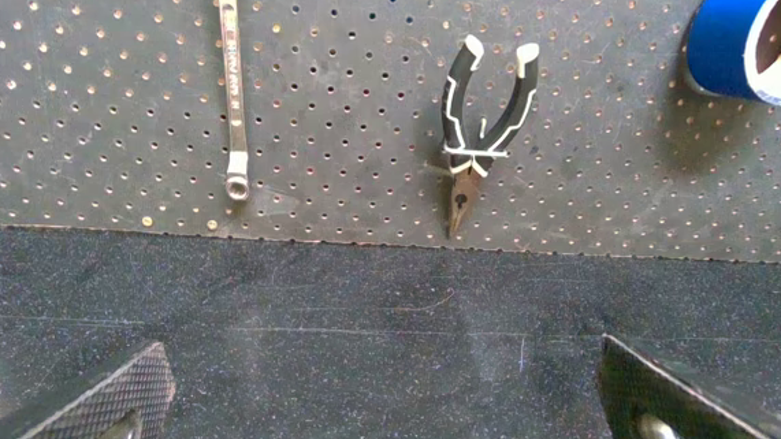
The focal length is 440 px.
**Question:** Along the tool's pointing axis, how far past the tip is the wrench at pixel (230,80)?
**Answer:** 23.6cm

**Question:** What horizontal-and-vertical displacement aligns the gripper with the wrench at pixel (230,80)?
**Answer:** left 11.5cm; up 1.3cm

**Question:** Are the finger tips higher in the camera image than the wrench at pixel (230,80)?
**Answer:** no

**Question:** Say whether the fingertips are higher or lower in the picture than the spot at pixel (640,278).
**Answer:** lower

